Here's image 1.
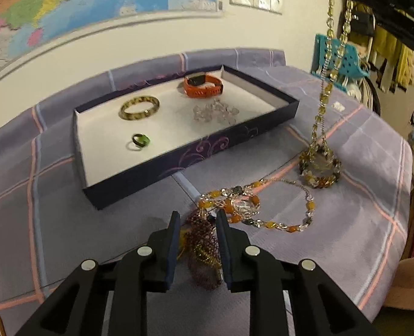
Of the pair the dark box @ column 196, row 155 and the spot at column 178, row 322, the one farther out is the dark box @ column 196, row 155.
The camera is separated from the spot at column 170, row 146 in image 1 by 208 millimeters.
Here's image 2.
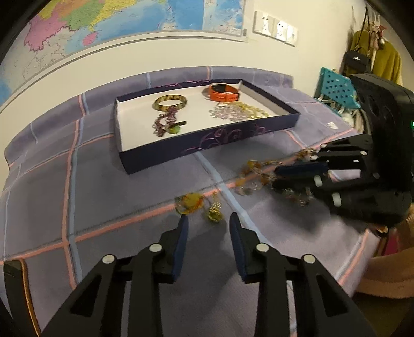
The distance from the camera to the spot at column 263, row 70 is 447 millimeters.
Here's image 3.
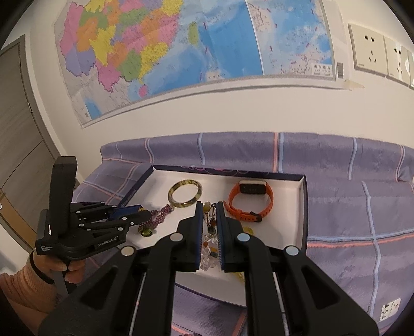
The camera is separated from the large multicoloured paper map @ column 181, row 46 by 240 millimeters.
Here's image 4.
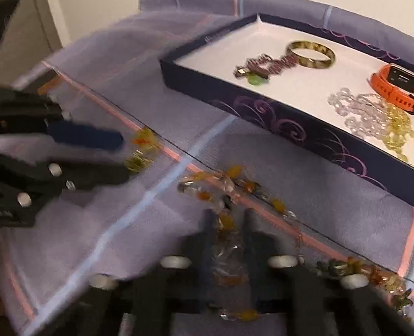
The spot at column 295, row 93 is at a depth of 200 millimeters.
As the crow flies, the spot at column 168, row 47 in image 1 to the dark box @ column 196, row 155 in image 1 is 320 millimeters.
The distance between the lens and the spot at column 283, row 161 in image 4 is 156 millimeters.
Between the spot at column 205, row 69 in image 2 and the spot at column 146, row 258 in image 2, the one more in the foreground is the spot at column 146, row 258 in image 2.
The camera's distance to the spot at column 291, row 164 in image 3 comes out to 288 millimeters.
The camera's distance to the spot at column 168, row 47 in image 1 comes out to 351 millimeters.
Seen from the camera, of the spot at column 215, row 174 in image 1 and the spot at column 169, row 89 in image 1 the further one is the spot at column 169, row 89 in image 1.
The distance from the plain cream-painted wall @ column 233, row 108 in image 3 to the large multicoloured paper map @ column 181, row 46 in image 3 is 164 millimeters.
